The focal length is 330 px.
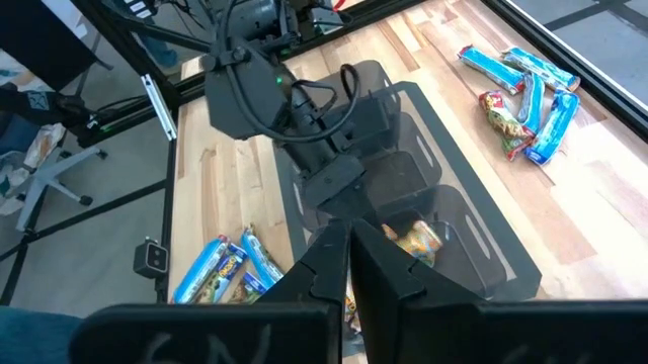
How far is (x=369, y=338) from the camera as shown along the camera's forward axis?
0.272ft

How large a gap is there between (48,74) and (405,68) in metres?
3.326

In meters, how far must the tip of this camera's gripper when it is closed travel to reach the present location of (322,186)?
0.182

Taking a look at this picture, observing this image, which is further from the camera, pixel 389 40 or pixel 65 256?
pixel 65 256

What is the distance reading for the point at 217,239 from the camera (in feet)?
1.751

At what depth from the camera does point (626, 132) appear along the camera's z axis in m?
0.446

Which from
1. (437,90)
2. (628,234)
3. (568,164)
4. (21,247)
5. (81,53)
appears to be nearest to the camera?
(628,234)

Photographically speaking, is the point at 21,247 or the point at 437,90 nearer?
the point at 437,90

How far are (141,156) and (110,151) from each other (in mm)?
321

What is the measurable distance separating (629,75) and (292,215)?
68.34 inches

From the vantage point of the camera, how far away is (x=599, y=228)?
394 mm

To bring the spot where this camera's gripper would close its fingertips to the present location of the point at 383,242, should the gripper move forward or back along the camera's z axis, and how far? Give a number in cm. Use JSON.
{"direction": "back", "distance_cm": 2.3}

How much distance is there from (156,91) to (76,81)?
315.1 cm

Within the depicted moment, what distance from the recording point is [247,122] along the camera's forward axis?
0.257 metres

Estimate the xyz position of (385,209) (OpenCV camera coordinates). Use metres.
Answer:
(0.094, 0.044, 0.490)

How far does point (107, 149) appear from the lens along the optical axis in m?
2.313

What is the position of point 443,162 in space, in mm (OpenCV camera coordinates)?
(188, -27, 509)

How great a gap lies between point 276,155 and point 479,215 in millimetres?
360

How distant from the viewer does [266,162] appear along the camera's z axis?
620mm

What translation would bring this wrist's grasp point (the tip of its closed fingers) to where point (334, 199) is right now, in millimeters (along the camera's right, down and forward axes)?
(2, 0, 206)

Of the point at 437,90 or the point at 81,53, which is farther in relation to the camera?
the point at 81,53

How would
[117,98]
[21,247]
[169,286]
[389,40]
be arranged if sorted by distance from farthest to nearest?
[117,98]
[21,247]
[389,40]
[169,286]

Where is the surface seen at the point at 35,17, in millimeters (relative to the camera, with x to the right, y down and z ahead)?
(-2282, -1296, 2620)

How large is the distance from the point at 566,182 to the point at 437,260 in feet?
0.659

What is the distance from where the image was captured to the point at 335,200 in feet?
1.046

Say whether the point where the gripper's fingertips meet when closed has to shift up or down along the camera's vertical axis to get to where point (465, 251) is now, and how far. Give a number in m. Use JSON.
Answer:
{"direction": "down", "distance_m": 0.074}

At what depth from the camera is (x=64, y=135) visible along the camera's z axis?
2.457 metres
